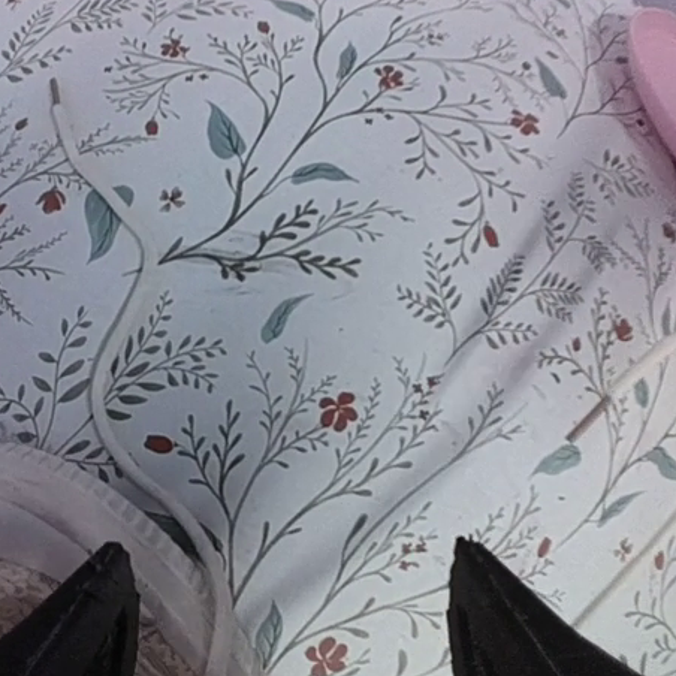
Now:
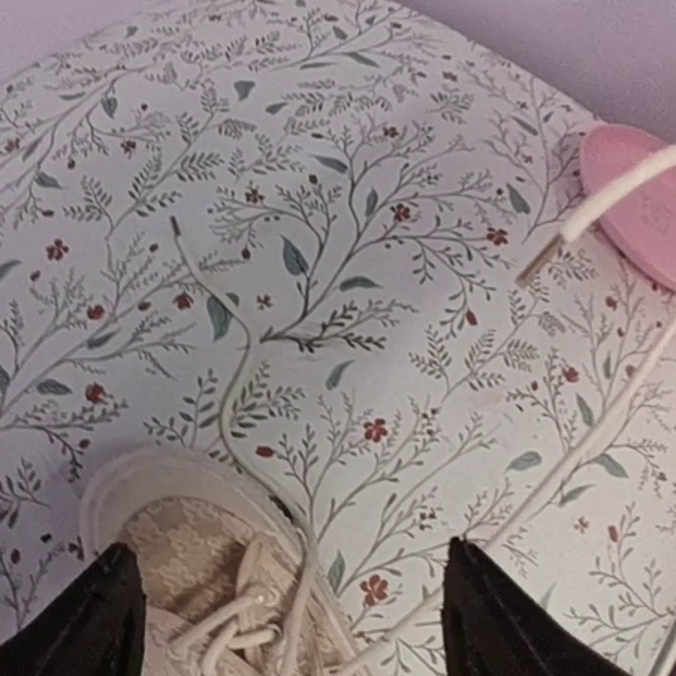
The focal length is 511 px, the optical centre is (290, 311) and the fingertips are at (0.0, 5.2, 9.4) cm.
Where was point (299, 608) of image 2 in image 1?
out of view
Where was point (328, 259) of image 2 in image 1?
[276, 136]
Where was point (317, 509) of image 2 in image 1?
[241, 539]
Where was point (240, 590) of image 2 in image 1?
out of view
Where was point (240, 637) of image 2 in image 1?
out of view
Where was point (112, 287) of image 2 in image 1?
out of view
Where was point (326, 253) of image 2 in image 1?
[274, 127]
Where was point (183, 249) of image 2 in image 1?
[59, 123]
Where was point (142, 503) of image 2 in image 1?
out of view
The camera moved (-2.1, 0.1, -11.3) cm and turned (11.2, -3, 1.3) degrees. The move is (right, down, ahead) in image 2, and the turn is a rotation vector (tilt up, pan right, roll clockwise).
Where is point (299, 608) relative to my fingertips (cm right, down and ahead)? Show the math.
Match in image 1: out of view, so can't triangulate
Depth by eye ≈ 19.0 cm
Right of the camera ≈ 0.3 cm
Down from the camera ≈ 12.5 cm
Offset = (right, down, depth) - fingertips = (0.3, 12.5, 19.0) - (0.0, 5.2, 9.4) = (0.3, 7.3, 9.6) cm
If I closed now, would that point be between the fingertips? no
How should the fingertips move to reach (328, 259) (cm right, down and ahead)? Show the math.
Match in image 1: (276, 136)
Lens distortion: small
Corrected for the turn = (276, 136) rotated by (-11.2, 3, -1.3) degrees = (300, 242)
Parallax in x = 300 - 328 = -28 px
Pixels from centre = 300 - 290 = 10 px
Depth = (focal length * move right - pixels from centre * move ahead) / parallax = (511 * (-2.1) - 10 * (-11.3)) / (-28) = (-1073.1 - (-113)) / (-28) = -960.1 / (-28) = 34.3 cm
Right of the camera = (x - centre x) * depth / focal length = (328 - 290) * 34.3 / 511 = 2.6 cm
Down from the camera = (y - centre y) * depth / focal length = (259 - 311) * 34.3 / 511 = -3.5 cm
Offset = (right, down, depth) - fingertips = (2.6, -3.5, 34.3) - (0.0, 5.2, 9.4) = (2.6, -8.7, 24.9) cm
If I closed now, would that point be between the fingertips? no
